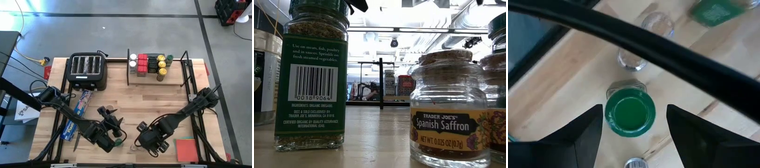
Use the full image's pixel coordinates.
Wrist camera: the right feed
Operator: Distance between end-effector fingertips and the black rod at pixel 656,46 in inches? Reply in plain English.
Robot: The fingertips are 2.8 inches from the black rod at pixel 656,46.
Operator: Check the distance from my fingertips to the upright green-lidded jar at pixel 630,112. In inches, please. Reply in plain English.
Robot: The upright green-lidded jar at pixel 630,112 is 0.7 inches away.
